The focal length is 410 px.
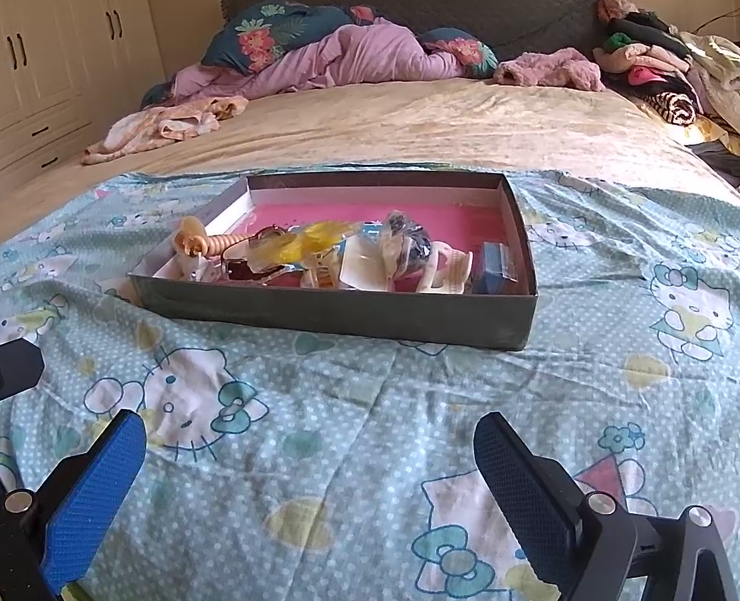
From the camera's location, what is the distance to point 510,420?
0.700ft

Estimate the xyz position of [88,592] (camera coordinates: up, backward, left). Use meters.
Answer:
(-0.173, -0.147, 0.155)

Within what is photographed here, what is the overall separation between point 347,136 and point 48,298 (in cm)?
57.0

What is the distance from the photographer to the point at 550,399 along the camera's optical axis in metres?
0.218

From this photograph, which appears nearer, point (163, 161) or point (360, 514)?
point (360, 514)

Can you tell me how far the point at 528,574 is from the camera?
14.2 centimetres

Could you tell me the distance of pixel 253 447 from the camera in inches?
8.18

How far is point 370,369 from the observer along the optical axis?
0.816 ft

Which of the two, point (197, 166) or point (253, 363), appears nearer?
point (253, 363)

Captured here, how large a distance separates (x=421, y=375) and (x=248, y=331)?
0.125 m

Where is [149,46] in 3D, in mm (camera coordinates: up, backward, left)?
(1888, -2231, 1531)

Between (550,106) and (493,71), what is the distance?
22.60 inches

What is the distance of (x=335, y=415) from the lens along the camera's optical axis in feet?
0.741

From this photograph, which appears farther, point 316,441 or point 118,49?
point 118,49

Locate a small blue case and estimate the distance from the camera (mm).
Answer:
[496, 266], 262 mm

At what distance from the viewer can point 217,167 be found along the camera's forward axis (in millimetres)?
646

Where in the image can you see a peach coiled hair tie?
[214, 244]

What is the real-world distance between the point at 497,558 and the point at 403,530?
0.155 feet

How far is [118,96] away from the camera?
2.116 m
